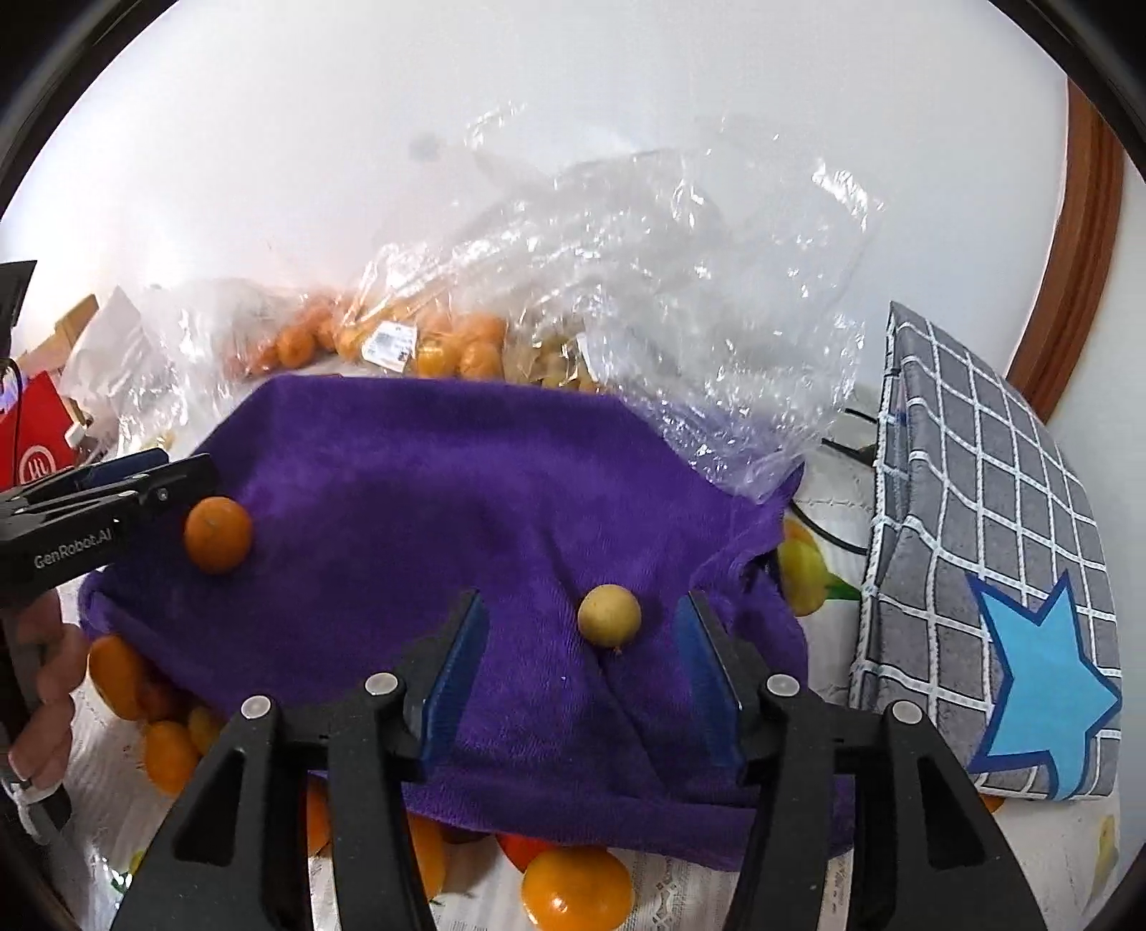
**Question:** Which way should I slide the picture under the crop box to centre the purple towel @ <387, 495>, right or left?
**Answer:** Right.

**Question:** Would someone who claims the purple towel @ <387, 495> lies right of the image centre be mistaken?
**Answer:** Yes.

